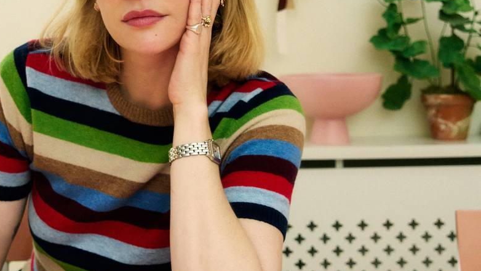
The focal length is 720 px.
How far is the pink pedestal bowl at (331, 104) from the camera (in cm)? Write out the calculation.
Edges: (280, 79), (381, 79)
Physical size ≈ 30.3 cm
Apparent size = 381 - 280 = 101 px
Depth = focal length · physical size / apparent size = 720 · 30.3 / 101 = 216.0 cm
